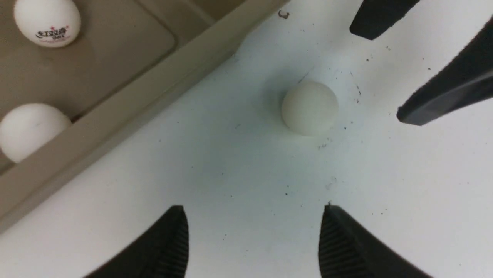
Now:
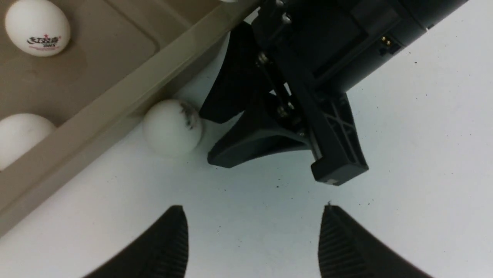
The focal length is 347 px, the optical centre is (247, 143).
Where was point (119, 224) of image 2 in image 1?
[123, 226]
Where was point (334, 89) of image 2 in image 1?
moved
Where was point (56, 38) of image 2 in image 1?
[64, 29]
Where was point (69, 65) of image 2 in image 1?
[78, 57]
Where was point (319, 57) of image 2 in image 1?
moved
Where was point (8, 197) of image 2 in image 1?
[13, 196]
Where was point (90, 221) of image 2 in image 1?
[93, 221]
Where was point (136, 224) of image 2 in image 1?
[140, 226]
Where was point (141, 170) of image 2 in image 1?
[148, 170]
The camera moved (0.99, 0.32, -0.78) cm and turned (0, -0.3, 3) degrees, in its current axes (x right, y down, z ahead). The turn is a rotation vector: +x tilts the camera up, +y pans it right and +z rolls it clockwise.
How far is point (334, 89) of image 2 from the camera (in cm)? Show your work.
Match in image 1: it moved, so can't triangulate
Depth by eye ≈ 18.4 cm
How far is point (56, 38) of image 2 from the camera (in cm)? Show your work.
Match in image 1: (64, 29)
Lens distortion: small
Corrected for the turn = (64, 29) rotated by (0, 0.3, -3) degrees = (61, 39)
Shift in x = 61 - 56 = 5 px, too small to triangulate
Depth by eye ≈ 26.4 cm
